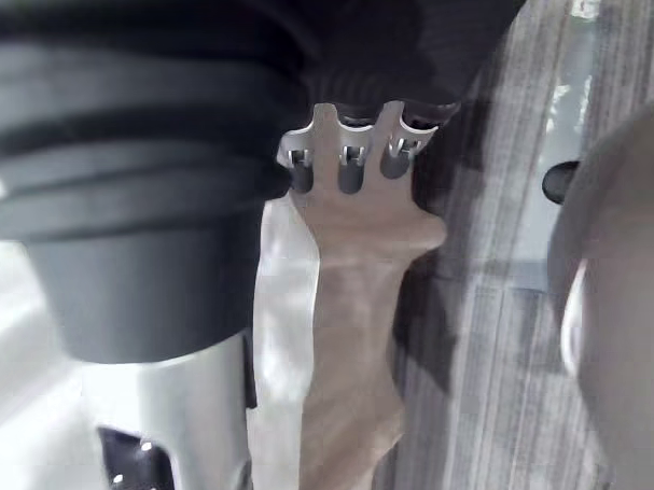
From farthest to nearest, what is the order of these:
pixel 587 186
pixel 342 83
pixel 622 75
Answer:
pixel 622 75, pixel 587 186, pixel 342 83

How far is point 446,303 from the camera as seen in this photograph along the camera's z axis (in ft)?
1.814

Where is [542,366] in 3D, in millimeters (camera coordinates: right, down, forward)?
(322, 183, 495)

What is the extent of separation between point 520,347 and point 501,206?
0.716 feet

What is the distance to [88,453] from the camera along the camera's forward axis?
10.3 cm

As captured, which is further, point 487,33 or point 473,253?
point 473,253

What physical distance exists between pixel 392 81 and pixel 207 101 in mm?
48

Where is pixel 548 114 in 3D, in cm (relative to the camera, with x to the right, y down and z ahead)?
(31.8, -18.7, 48.4)

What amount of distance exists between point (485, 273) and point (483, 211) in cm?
9.7

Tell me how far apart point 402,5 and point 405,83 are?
0.023m

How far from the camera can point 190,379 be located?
5.9 centimetres

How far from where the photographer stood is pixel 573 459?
480 mm

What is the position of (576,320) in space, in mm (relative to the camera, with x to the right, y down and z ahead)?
(116, 35, 155)

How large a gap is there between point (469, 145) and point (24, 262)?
56.6cm

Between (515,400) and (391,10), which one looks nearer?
(391,10)

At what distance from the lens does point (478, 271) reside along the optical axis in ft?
1.734

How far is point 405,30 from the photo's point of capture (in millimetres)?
63

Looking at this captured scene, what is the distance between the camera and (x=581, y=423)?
0.478 metres

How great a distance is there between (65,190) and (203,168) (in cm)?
2.0

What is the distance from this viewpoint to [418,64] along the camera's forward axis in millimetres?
74

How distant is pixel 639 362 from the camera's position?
0.127 meters

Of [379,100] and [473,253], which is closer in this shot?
[379,100]

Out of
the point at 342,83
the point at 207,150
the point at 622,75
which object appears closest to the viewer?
the point at 207,150
